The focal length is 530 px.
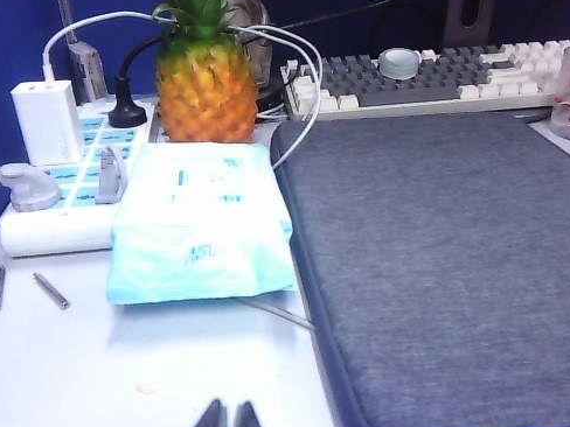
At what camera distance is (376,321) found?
29.9cm

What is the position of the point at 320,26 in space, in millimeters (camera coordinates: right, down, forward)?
(48, -254, 711)

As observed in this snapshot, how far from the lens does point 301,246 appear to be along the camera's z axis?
0.373 metres

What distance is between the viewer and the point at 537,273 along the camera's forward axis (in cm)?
33.5

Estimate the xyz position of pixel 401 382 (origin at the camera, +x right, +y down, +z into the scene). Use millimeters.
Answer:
(56, 81, 260)

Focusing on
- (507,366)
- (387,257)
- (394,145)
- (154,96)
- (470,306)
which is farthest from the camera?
(154,96)

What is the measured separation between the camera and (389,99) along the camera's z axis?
0.602 m

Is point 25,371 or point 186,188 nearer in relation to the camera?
point 25,371

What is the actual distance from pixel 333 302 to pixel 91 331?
15.4cm

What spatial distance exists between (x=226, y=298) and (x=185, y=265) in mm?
49

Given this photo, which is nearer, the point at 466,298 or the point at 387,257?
the point at 466,298

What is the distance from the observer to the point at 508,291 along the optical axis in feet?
1.052

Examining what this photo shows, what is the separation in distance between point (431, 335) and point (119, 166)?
0.259 meters

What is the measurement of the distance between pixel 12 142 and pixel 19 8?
138 mm

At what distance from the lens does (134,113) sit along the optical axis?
553mm

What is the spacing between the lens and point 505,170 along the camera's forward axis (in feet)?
1.482

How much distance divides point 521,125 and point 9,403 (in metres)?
0.490

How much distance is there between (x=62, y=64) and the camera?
2.106ft

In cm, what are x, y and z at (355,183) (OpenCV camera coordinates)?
(5.9, -2.5, 44.2)

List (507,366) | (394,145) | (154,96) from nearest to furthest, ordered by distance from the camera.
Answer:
(507,366), (394,145), (154,96)

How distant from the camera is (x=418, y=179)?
0.445 meters

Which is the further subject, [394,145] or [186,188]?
[394,145]

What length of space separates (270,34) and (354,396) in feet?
1.622
